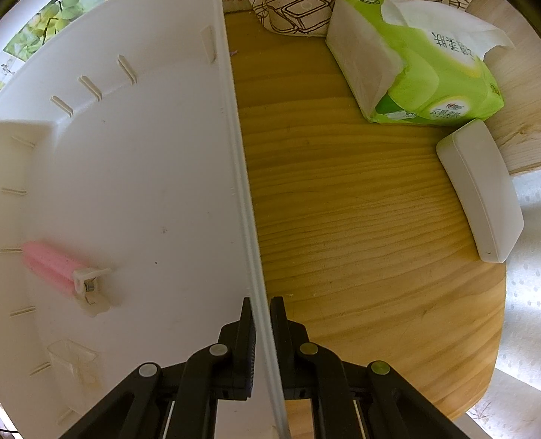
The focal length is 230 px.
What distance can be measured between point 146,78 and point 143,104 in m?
0.033

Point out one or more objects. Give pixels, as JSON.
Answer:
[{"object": "white plastic bin", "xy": [237, 167]}, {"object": "white case", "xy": [480, 193]}, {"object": "small clear box", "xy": [73, 362]}, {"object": "green tissue pack", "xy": [417, 59]}]

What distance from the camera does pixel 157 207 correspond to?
0.152 m

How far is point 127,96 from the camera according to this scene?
0.525ft

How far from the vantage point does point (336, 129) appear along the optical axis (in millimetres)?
158

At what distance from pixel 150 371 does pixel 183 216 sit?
0.366 feet

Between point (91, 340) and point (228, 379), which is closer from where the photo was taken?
point (228, 379)

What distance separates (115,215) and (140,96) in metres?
0.107

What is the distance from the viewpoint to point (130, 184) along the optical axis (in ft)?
0.493

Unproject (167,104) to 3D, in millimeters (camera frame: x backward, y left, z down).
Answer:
(-158, 82, -96)

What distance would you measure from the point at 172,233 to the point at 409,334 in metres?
0.198

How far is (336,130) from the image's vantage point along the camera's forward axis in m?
0.158

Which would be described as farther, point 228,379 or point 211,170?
point 211,170

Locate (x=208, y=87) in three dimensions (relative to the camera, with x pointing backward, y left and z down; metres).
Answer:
(-0.162, 0.049, -0.109)

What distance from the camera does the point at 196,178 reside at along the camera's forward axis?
15.5cm

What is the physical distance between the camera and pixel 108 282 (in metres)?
0.144

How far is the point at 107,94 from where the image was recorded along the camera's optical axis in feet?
0.528
